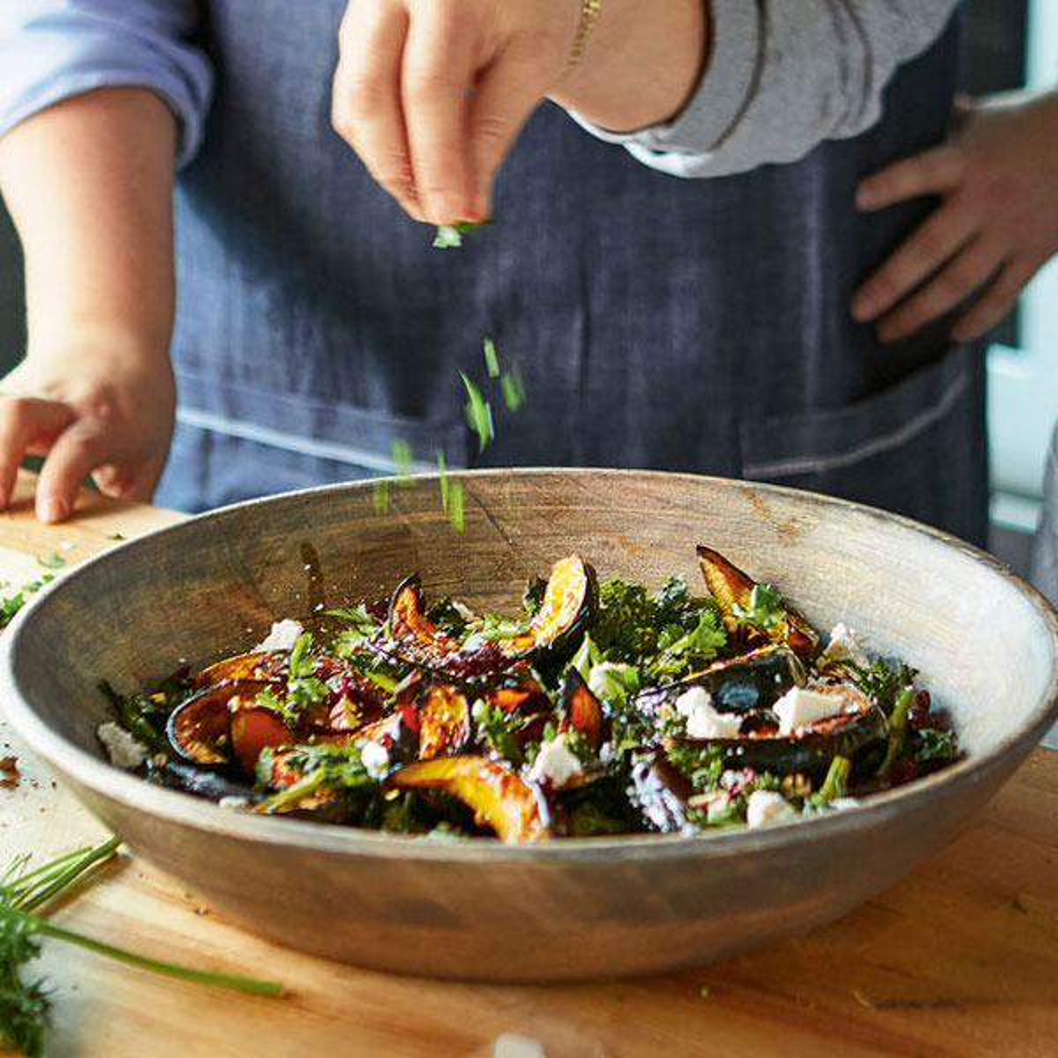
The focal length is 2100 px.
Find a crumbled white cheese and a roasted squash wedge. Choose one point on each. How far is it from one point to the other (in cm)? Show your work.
Crumbled white cheese: pixel (804, 707), depth ≈ 86.7 cm
Roasted squash wedge: pixel (482, 794), depth ≈ 82.0 cm
Difference in the image plane ≈ 13.6 cm
Depth difference = 86.7 - 82.0 = 4.7 cm
Total distance = √(difference in the image plane² + depth difference²) = √(13.6² + 4.7²) = 14.4 cm
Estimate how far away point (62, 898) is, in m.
0.857
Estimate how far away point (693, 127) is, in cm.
125.6
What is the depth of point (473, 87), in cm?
98.2
